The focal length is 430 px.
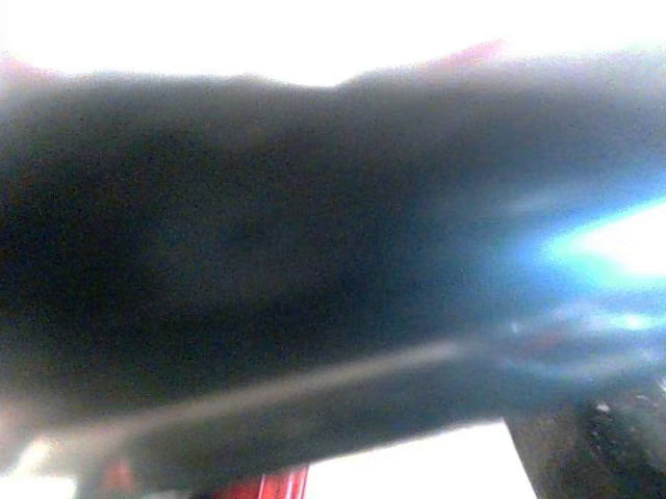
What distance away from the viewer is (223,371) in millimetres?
69

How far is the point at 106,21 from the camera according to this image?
9.0cm

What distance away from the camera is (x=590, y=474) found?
0.200 ft

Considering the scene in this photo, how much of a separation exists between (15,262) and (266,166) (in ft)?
0.143

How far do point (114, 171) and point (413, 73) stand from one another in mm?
64

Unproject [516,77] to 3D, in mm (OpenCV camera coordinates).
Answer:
(37, -35, 87)

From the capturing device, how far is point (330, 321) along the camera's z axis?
0.233ft

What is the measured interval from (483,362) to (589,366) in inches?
0.64

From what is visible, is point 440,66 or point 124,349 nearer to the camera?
point 124,349

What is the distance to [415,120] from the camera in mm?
82

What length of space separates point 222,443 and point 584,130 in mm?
94

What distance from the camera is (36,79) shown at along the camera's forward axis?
0.266 ft

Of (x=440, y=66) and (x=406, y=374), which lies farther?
(x=440, y=66)

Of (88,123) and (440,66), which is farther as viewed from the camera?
(440,66)

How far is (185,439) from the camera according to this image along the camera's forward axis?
0.090m

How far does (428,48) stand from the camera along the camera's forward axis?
0.108 meters

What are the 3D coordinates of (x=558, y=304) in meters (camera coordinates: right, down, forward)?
(0.038, 0.010, 0.073)

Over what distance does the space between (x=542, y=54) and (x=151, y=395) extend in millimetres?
107

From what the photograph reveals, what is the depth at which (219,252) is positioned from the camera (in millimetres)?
72

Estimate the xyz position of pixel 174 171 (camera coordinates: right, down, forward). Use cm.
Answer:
(-2.9, -1.4, 7.6)

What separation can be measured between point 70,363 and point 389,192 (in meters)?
0.061
